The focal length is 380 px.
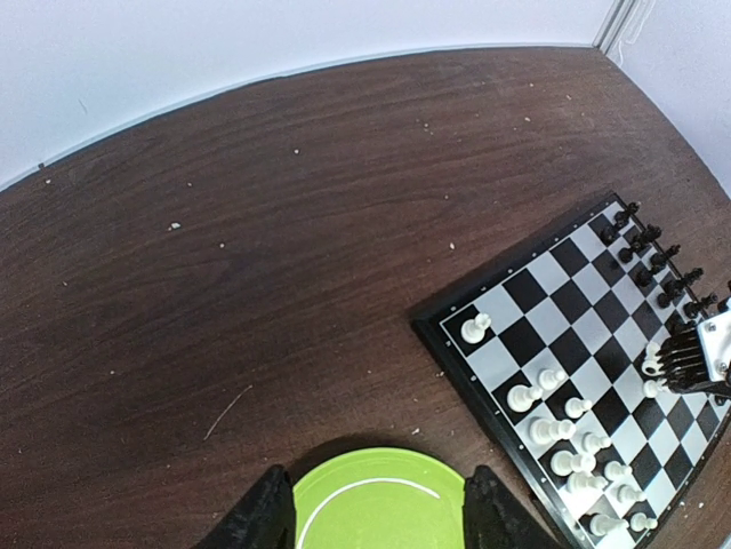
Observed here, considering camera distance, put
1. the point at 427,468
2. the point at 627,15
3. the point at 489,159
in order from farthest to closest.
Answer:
the point at 627,15 > the point at 489,159 > the point at 427,468

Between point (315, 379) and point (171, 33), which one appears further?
point (171, 33)

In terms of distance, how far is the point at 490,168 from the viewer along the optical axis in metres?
0.377

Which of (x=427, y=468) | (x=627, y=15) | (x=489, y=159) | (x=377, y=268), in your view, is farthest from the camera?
(x=627, y=15)

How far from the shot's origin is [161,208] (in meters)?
0.325

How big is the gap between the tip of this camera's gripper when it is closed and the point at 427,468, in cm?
16.7

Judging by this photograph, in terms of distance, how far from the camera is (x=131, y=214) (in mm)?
321

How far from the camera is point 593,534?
220mm

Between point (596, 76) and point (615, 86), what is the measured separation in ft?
0.118

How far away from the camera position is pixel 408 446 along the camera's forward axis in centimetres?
26.0

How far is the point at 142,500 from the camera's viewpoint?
0.725ft

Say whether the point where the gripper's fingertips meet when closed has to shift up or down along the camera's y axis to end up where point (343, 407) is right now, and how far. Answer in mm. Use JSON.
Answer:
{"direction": "down", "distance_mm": 36}

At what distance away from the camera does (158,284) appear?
11.58 inches

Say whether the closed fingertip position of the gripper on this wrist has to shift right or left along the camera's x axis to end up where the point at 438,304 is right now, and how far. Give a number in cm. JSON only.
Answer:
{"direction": "right", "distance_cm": 4.6}

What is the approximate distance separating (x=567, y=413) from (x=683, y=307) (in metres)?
0.194

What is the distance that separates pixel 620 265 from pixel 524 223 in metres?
0.106

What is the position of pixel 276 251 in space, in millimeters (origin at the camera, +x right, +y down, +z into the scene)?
(-83, -29, 316)

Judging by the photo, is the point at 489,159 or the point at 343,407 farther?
the point at 489,159

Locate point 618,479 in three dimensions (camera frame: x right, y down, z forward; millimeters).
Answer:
(194, 156, 239)

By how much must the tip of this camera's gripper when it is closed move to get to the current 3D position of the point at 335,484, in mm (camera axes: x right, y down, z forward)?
(-28, 80, 140)

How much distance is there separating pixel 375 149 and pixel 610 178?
0.937 feet

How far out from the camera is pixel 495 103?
1.400ft

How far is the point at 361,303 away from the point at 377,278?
0.026 metres

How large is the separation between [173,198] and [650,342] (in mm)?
468

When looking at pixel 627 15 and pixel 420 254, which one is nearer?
pixel 420 254

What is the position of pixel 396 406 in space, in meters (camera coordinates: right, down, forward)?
(0.015, 0.089, 0.272)

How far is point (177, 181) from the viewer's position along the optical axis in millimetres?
340
